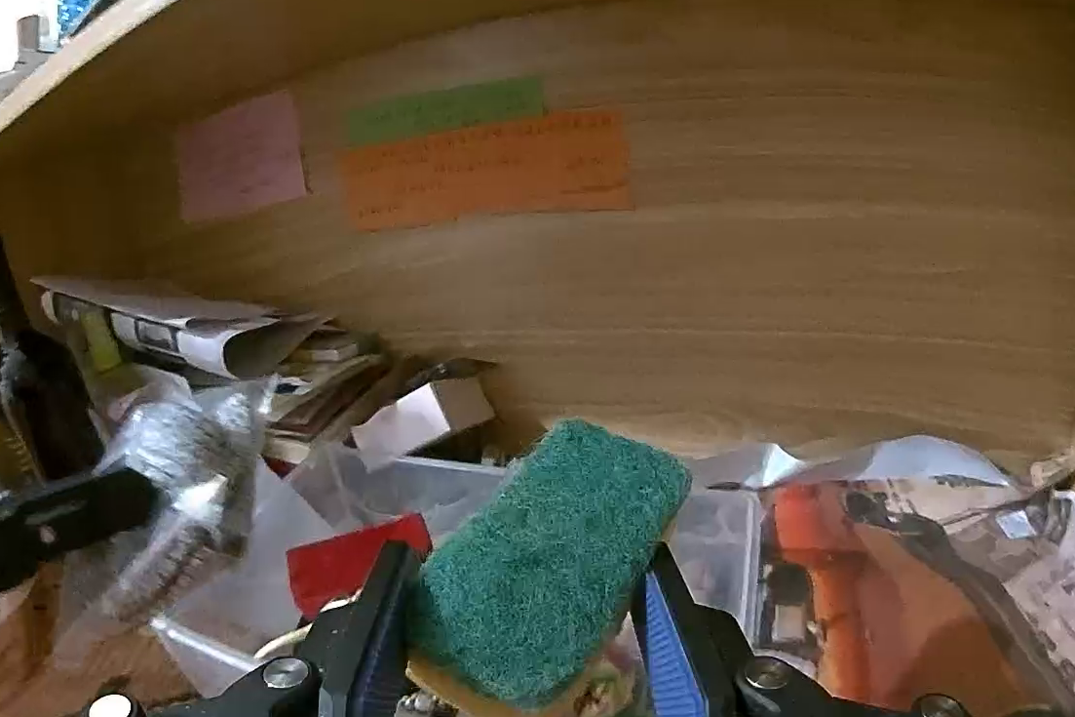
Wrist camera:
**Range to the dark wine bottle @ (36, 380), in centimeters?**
I'd estimate 29.1 cm.

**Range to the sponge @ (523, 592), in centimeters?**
I'd estimate 10.6 cm.

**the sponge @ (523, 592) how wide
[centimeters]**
3.5 cm or so.

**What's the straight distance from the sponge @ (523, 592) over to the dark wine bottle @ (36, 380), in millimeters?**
The distance is about 363 mm.

